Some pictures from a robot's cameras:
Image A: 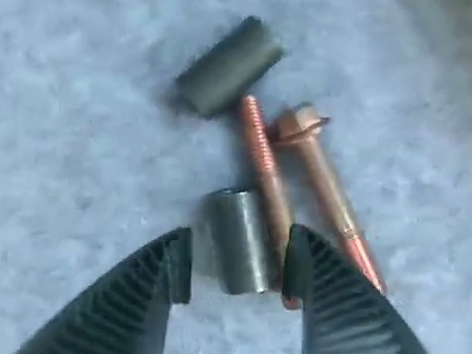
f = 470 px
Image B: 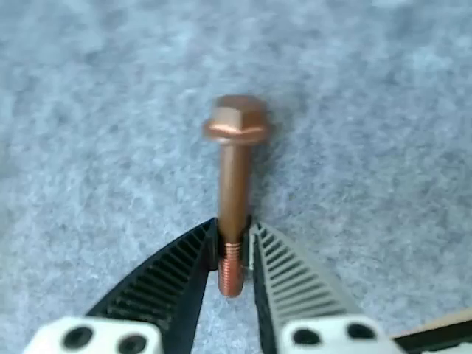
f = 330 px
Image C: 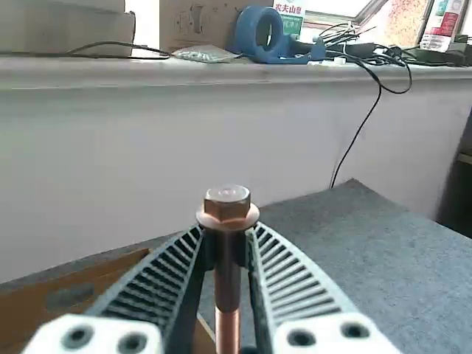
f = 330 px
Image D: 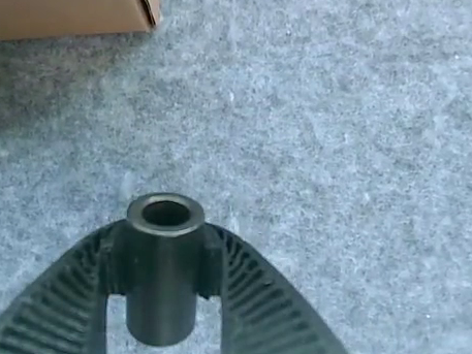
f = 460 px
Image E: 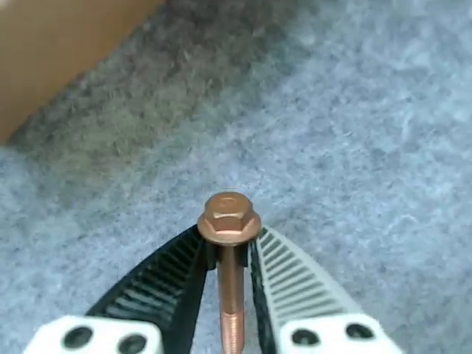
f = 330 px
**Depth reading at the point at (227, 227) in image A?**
The depth is 0.159 m.

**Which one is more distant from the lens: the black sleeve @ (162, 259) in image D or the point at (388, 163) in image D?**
The point at (388, 163) in image D is deeper.

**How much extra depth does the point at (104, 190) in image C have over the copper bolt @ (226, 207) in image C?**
Approximately 0.333 m.

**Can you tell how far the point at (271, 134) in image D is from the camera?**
Depth: 0.181 m.

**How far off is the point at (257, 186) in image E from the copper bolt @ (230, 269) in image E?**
Somewhere around 0.034 m.

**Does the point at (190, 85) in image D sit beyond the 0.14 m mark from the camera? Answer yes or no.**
yes

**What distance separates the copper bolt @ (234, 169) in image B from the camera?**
Maybe 0.099 m.

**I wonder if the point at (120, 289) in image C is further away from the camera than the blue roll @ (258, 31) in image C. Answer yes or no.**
no

